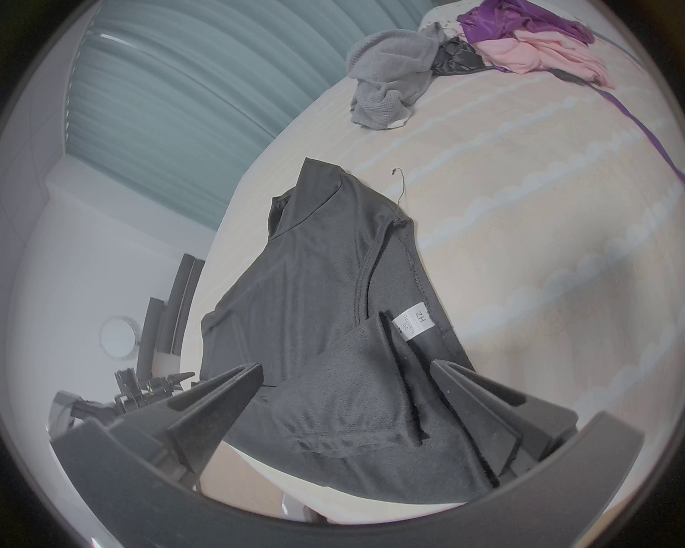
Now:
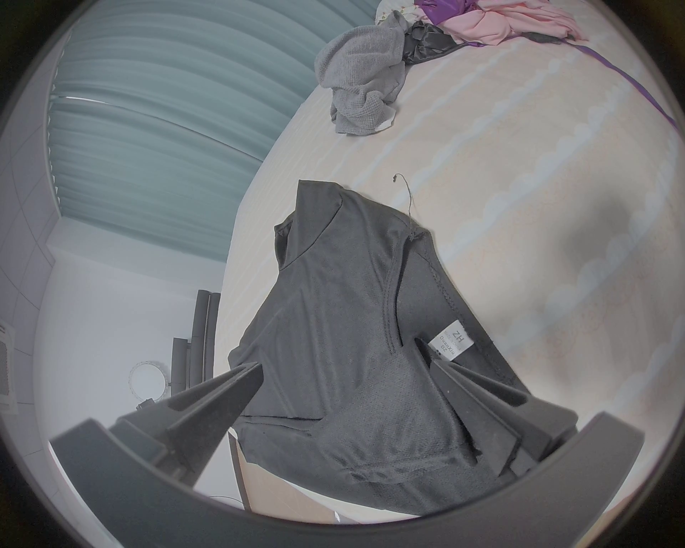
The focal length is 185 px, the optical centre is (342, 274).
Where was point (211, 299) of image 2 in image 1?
[195, 264]
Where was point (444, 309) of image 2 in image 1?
[412, 291]
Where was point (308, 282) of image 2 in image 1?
[293, 253]
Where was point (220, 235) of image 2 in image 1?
[217, 202]
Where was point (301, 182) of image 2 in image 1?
[307, 160]
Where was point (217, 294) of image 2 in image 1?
[202, 261]
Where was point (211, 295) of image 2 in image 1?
[196, 261]
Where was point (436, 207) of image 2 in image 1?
[424, 201]
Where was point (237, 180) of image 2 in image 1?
[246, 151]
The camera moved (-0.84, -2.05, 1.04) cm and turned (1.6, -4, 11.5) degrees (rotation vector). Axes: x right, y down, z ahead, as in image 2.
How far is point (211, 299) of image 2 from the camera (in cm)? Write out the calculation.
Match in image 1: (195, 264)
Lens distortion: too large to triangulate
Depth by eye ≈ 204.1 cm
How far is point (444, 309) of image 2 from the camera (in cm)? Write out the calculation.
Match in image 1: (412, 291)
Lens distortion: too large to triangulate
Depth by eye ≈ 12.3 cm
